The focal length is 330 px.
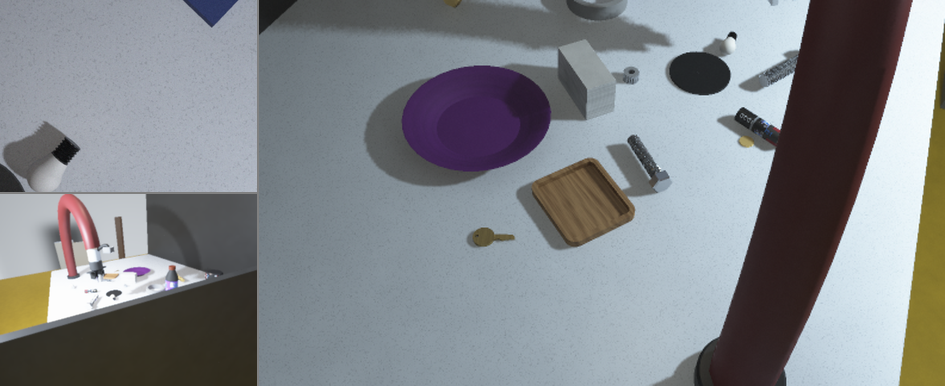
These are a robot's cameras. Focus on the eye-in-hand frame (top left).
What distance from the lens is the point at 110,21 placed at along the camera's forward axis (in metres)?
0.237

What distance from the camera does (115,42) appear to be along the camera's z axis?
23.7 centimetres

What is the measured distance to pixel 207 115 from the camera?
23.8 cm

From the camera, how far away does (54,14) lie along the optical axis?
9.26 inches

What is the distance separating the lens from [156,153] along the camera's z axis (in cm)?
23.4

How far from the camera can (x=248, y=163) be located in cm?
23.8

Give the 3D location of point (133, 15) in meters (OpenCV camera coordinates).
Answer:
(0.004, -0.057, 0.239)

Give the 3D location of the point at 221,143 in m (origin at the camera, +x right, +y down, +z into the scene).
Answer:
(0.067, 0.035, 0.237)

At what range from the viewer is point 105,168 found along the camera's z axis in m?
0.231

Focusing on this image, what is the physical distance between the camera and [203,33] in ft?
0.792

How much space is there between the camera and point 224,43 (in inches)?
9.52

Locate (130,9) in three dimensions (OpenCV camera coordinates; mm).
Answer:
(1, -62, 239)
